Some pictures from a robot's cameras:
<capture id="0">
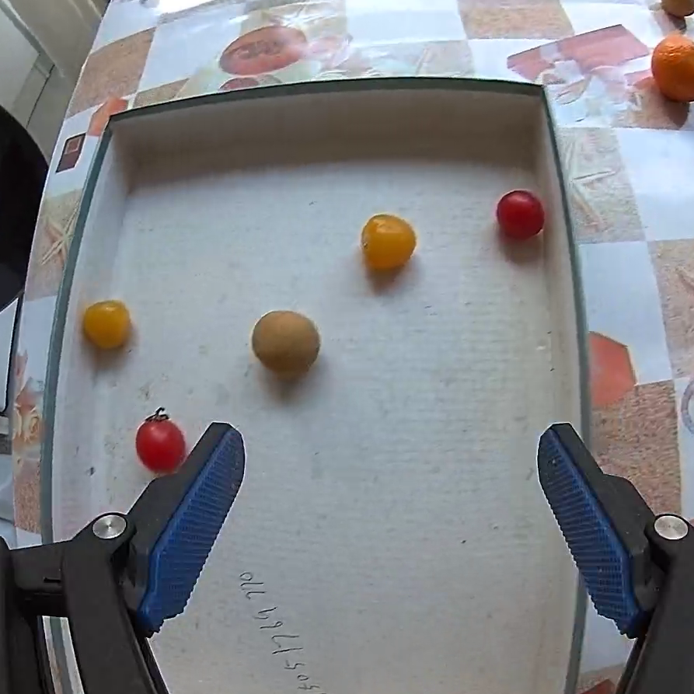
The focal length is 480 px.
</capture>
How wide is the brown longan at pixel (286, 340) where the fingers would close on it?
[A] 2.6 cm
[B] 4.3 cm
A
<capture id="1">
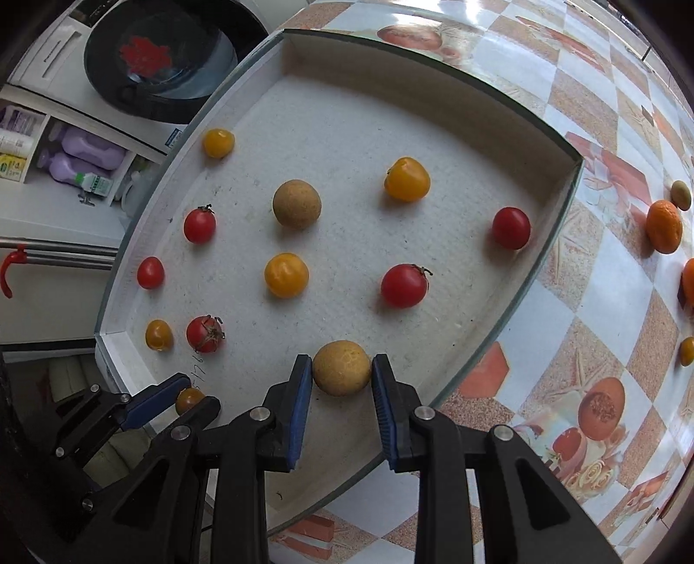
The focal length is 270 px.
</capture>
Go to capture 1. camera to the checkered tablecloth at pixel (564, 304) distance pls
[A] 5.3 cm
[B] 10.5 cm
B
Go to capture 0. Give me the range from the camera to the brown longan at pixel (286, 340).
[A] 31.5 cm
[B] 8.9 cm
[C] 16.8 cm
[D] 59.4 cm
C
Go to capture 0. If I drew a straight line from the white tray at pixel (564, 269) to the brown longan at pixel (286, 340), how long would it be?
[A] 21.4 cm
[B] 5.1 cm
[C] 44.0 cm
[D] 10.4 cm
D
